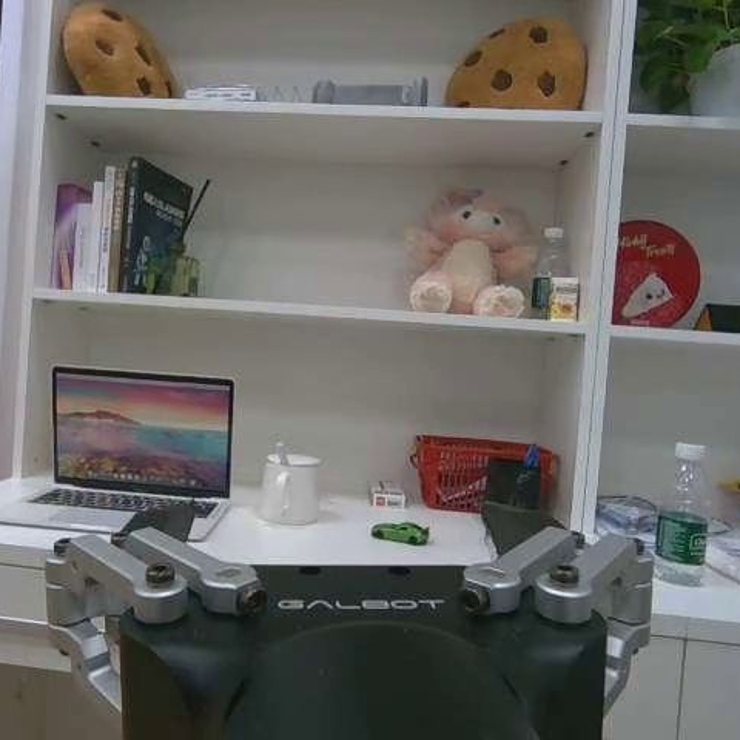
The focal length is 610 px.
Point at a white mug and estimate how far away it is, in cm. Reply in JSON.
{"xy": [289, 501], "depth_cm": 91.1}
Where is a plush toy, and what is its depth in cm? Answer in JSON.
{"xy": [474, 247], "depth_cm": 112.0}
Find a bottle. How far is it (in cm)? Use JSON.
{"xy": [682, 523], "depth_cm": 75.3}
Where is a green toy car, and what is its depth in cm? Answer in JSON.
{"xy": [407, 532], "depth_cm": 85.2}
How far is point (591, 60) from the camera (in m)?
1.05
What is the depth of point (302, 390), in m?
1.27
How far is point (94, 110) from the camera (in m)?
1.07
